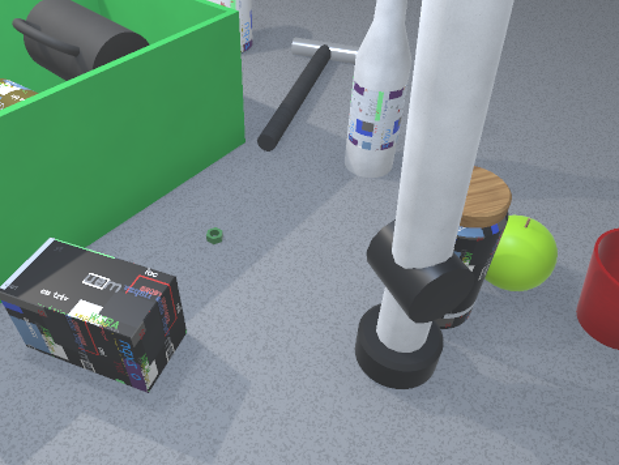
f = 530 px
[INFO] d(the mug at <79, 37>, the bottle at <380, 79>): 11.9 inches
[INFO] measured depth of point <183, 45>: 21.1 inches
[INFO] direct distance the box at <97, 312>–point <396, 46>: 15.2 inches
